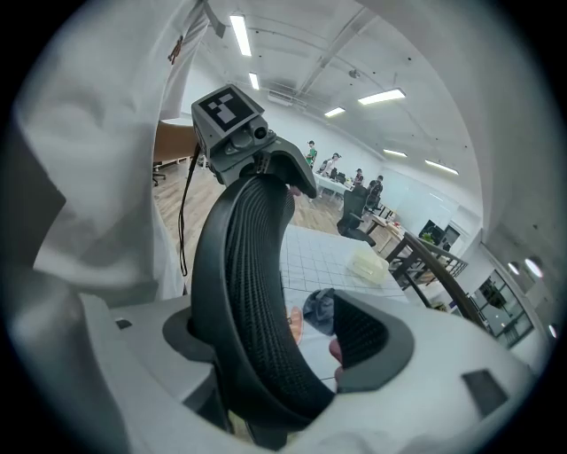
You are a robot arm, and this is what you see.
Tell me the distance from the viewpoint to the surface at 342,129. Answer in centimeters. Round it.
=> 453 centimeters.
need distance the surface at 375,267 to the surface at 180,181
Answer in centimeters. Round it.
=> 346 centimeters.
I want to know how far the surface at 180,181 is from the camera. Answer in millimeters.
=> 2386 millimeters.
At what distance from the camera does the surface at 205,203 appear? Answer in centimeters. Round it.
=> 208 centimeters.
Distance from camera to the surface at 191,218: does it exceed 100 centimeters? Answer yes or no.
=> Yes.
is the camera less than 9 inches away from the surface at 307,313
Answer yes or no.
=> No.
